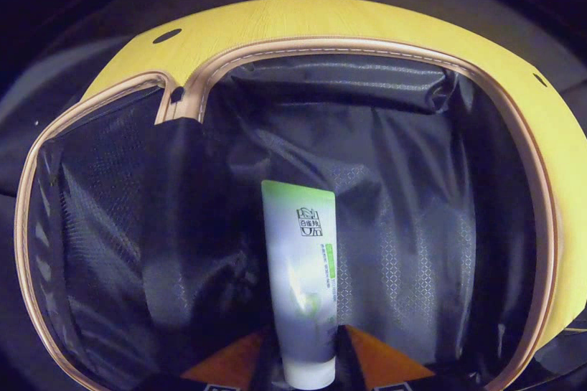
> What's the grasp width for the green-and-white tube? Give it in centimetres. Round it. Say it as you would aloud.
three centimetres
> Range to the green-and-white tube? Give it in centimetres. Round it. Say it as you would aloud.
eleven centimetres
